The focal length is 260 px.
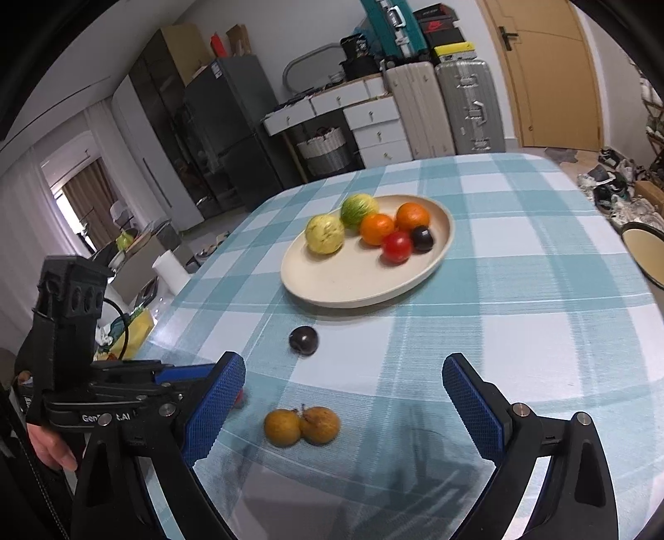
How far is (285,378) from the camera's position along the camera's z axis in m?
0.208

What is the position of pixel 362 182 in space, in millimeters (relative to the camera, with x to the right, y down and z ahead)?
(36, -209, 476)

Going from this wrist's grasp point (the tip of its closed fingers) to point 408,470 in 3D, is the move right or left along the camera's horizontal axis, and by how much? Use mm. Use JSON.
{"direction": "right", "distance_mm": 39}

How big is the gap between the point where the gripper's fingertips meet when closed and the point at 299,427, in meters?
0.076

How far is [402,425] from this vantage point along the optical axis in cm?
14.9

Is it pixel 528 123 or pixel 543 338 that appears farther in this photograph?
pixel 528 123

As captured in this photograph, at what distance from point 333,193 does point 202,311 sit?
12.63 inches

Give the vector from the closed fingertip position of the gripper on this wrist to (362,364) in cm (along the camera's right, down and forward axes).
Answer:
(1.3, 2.4, 6.5)

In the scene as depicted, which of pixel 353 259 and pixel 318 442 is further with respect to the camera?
pixel 353 259

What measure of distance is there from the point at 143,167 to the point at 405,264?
378.2 cm

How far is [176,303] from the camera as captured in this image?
1.310ft

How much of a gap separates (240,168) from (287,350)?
2.376 m

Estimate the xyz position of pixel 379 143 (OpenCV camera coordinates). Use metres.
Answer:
(0.270, -1.076, 1.684)

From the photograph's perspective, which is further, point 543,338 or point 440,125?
point 440,125

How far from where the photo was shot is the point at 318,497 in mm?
125

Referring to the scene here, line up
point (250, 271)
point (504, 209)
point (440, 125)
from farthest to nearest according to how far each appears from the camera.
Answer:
point (440, 125) > point (250, 271) > point (504, 209)

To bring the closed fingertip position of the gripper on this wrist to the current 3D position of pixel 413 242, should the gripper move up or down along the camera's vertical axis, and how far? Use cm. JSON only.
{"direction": "up", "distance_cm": 8.4}

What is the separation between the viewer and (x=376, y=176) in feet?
1.551

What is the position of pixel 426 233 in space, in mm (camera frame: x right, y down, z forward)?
(86, -57, 253)

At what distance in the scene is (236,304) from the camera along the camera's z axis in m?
0.312

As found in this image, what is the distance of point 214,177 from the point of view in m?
2.353

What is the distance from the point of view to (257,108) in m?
1.692

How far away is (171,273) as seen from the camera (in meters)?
0.622

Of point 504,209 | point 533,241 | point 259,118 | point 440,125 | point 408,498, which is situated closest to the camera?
point 408,498

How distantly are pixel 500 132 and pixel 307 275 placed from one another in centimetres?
189.3

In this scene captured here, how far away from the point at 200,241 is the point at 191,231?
2.859 feet

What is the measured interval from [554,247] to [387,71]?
1.750 m
